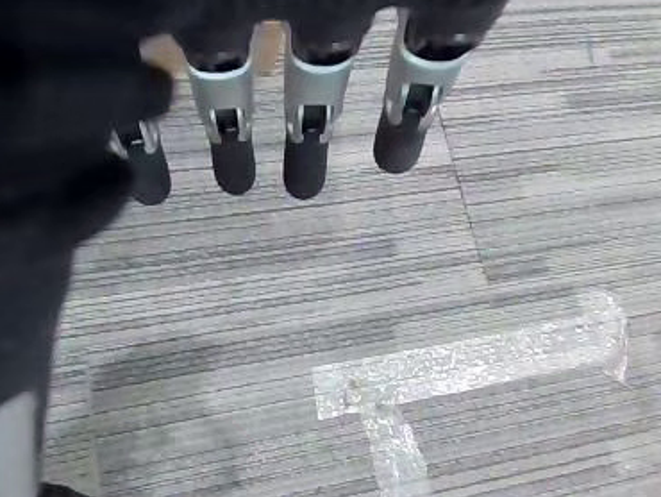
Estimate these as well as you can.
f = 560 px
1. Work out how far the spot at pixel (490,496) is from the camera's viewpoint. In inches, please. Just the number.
23.0
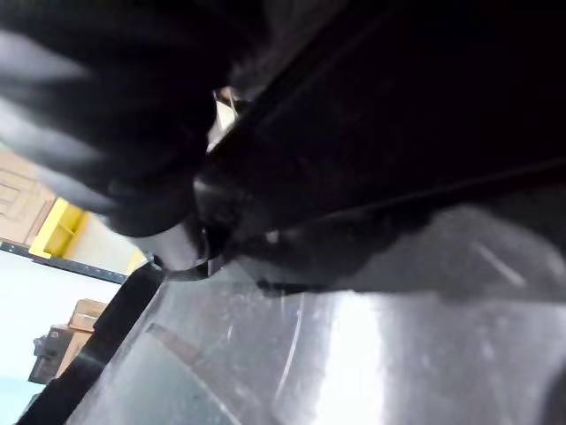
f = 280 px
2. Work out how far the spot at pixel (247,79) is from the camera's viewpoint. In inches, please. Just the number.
2.7
